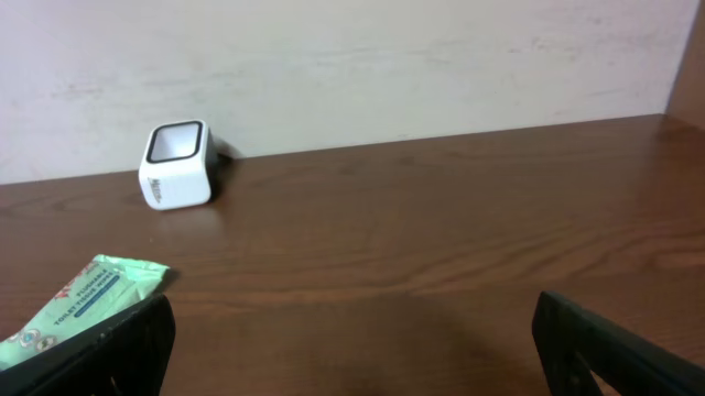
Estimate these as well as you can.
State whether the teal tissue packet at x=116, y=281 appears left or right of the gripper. Looks like left.
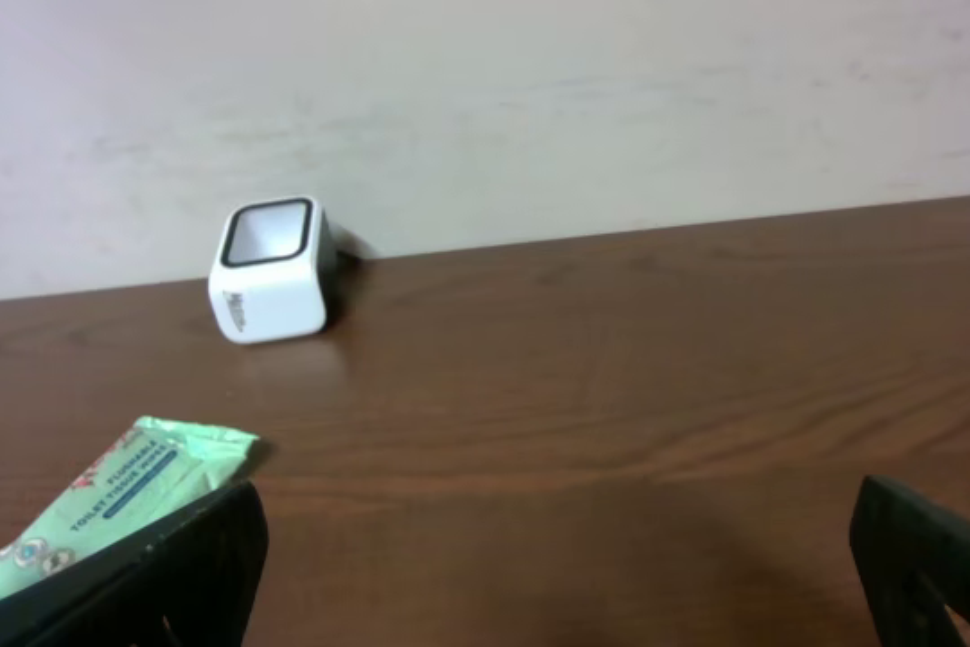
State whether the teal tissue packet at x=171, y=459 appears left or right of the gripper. Looks like left.
